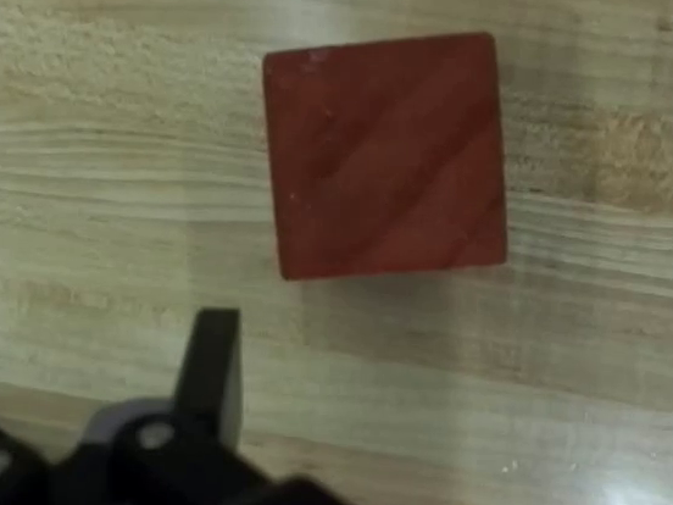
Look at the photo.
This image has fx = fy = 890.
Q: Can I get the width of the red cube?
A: About 4.8 cm.
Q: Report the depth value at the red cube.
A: About 18.4 cm.
